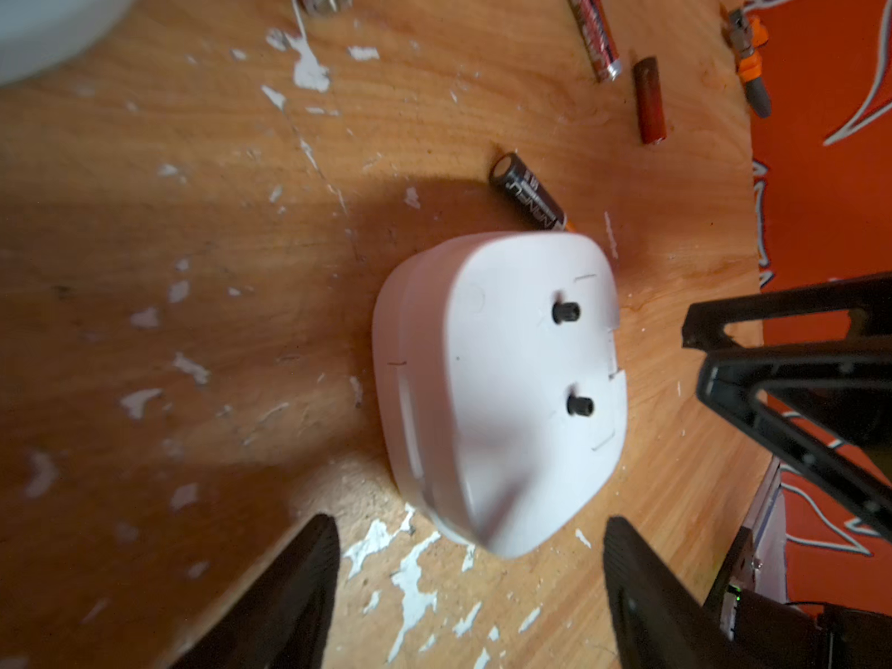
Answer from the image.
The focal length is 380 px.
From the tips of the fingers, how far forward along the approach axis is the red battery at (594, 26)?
180 millimeters
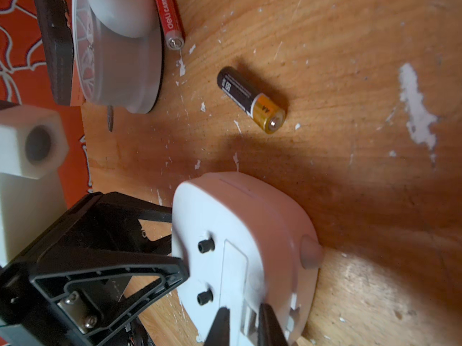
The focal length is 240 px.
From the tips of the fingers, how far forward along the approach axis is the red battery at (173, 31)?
149 millimeters
